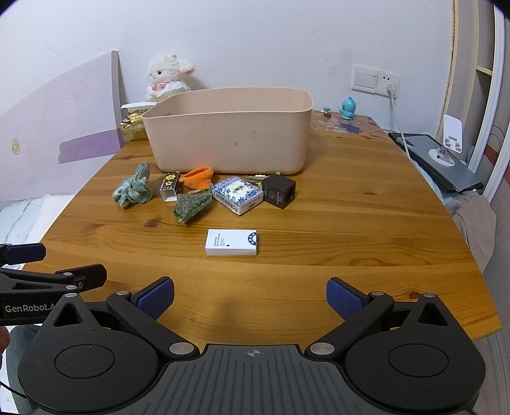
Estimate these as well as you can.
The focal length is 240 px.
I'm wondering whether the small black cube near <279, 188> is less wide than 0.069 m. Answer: Yes
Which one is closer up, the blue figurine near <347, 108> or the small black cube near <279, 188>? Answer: small black cube
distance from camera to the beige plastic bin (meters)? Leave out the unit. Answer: 0.333
